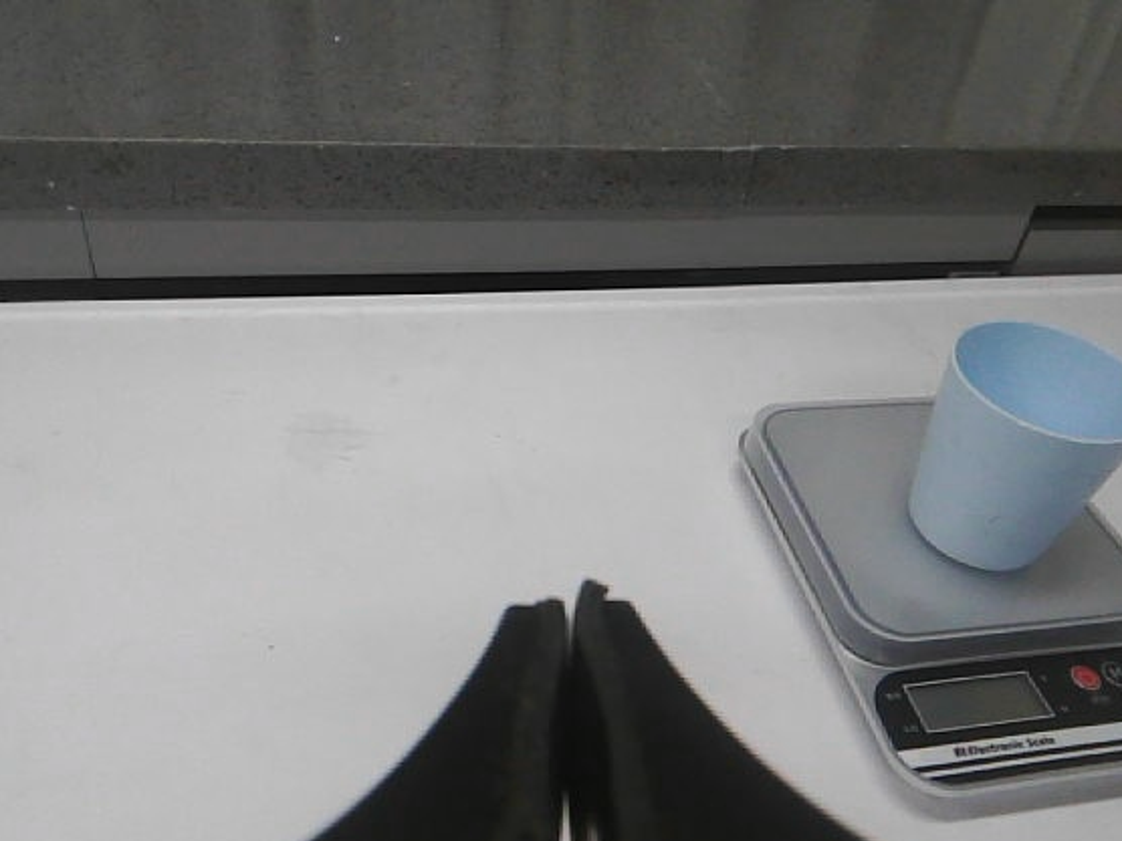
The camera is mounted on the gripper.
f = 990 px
Could you tell me how long the cup at column 1005, row 478 is in the real world? Answer: 10.0 centimetres or so.
camera to the cup at column 1005, row 478 distance pls Answer: Around 37.4 centimetres.
